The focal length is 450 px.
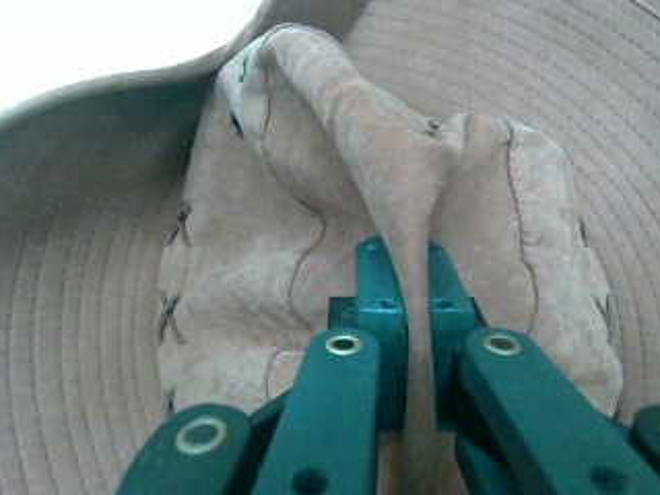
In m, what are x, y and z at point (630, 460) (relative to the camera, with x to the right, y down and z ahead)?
(0.034, 0.024, 0.049)

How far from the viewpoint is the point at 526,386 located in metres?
0.06

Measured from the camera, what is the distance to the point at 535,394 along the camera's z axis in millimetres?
61

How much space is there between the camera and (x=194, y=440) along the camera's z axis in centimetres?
5.8

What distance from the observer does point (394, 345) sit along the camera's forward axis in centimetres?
8.2

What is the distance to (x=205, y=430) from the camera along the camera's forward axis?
0.06 metres

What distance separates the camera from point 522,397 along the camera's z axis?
61 mm

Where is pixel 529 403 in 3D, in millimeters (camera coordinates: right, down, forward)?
(27, 21, 60)

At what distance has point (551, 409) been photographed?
58 millimetres

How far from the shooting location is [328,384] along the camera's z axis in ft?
0.21

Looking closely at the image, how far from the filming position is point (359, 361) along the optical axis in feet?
0.23
